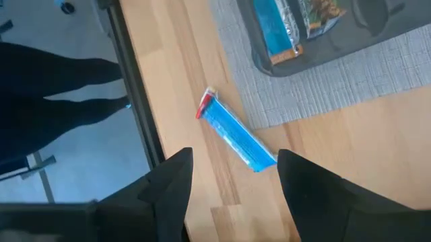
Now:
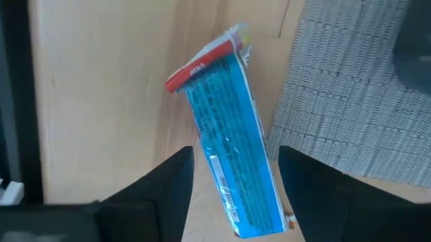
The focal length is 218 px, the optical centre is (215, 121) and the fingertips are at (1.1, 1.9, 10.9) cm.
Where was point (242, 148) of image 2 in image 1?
[232, 128]
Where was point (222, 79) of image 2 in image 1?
[211, 106]
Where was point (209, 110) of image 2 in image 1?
[213, 119]
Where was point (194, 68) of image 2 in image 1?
[201, 107]
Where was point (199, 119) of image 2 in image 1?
[211, 124]
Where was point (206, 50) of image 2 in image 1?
[203, 100]
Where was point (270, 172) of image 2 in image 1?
[251, 135]
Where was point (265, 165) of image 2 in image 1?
[246, 133]
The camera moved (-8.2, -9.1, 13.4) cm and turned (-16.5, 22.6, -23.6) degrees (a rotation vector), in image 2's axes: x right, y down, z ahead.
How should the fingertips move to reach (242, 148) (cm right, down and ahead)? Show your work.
Same point in image 1: (232, 128)
Lens distortion: small
Corrected for the turn = (232, 128) rotated by (16.5, -22.6, 23.6) degrees = (154, 52)
Disparity in y = 52 - 148 = -96 px
Pixels from centre = 52 - 121 = -69 px
Depth = (focal length * move down - pixels from centre * move ahead) / disparity = (218 * (-9.1) - (-69) * 13.4) / (-96) = (-1983.8 - (-924.6)) / (-96) = -1059.2 / (-96) = 11.0 cm
Right of the camera = (x - centre x) * depth / focal length = (242 - 215) * 11.0 / 218 = 1.4 cm
Down from the camera = (y - centre y) * depth / focal length = (148 - 121) * 11.0 / 218 = 1.4 cm
From the fingertips = (right, down, depth) - fingertips = (1.4, 1.4, 11.0) - (1.1, 1.9, 10.9) = (0.3, -0.5, 0.1) cm
Between the fingers? yes
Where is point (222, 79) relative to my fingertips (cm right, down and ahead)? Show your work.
Same point in image 1: (211, 106)
Lens distortion: small
Corrected for the turn = (211, 106) rotated by (16.5, -22.6, 23.6) degrees = (140, 17)
Disparity in x = 140 - 222 = -82 px
Pixels from centre = 140 - 215 = -75 px
Depth = (focal length * move right - pixels from centre * move ahead) / disparity = (218 * (-8.2) - (-75) * 13.4) / (-82) = (-1787.6 - (-1005)) / (-82) = -782.6 / (-82) = 9.5 cm
Right of the camera = (x - centre x) * depth / focal length = (222 - 215) * 9.5 / 218 = 0.3 cm
Down from the camera = (y - centre y) * depth / focal length = (79 - 121) * 9.5 / 218 = -1.8 cm
From the fingertips = (right, down, depth) - fingertips = (0.3, -1.8, 9.5) - (1.1, 1.9, 10.9) = (-0.8, -3.7, -1.4) cm
Between the fingers? no
